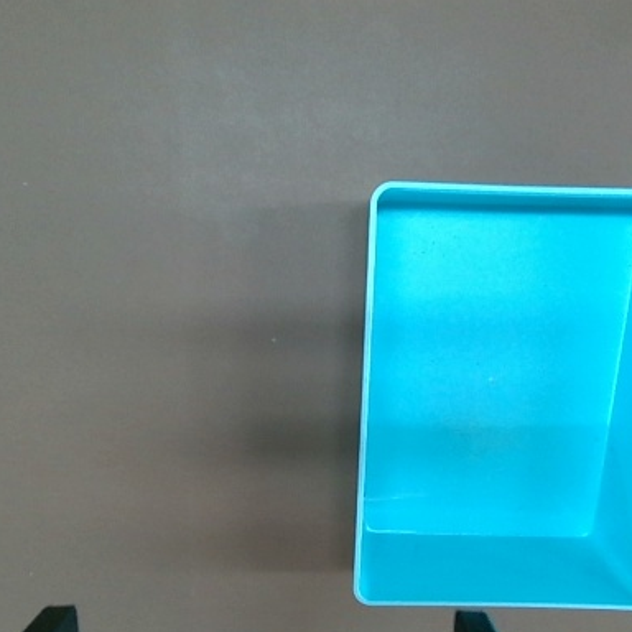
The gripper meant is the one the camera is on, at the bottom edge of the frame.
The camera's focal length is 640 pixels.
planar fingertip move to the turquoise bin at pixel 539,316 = Right: 205 mm, then up: 81 mm.
